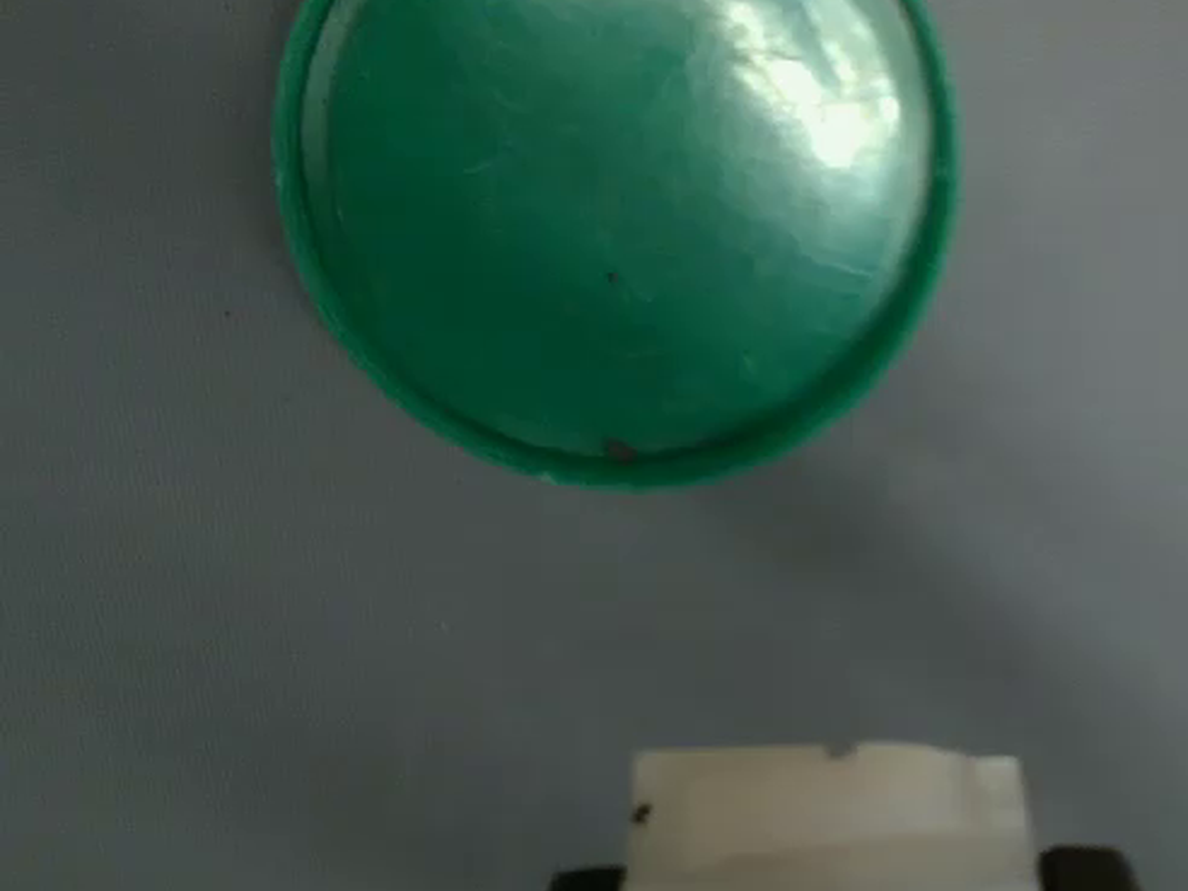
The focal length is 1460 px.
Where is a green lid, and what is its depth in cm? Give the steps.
Pixel: (614, 148)
Edges: (276, 158), (952, 158)
Size in pixels = 952 − 276 = 676 px
Physical size ≈ 9.2 cm
Depth = focal length × physical size / size in pixels = 1460 × 9.2 / 676 = 19.9 cm
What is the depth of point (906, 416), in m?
0.22
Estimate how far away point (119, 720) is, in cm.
23.1
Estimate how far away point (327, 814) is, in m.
0.24
